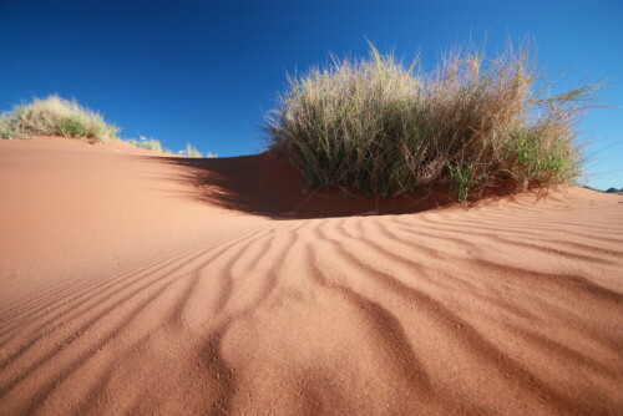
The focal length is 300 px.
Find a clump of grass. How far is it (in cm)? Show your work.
Location: (429, 126)
Endpoints: (267, 123), (573, 126)
Apparent size = √((573 − 267)² + (126 − 123)²) = 306 px
True size ≈ 175.0 cm
Distance = focal length × true size ÷ apparent size = 300 × 175.0 ÷ 306 = 171.6 cm
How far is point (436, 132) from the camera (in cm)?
171.2
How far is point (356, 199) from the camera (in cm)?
190.4
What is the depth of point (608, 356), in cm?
59.5
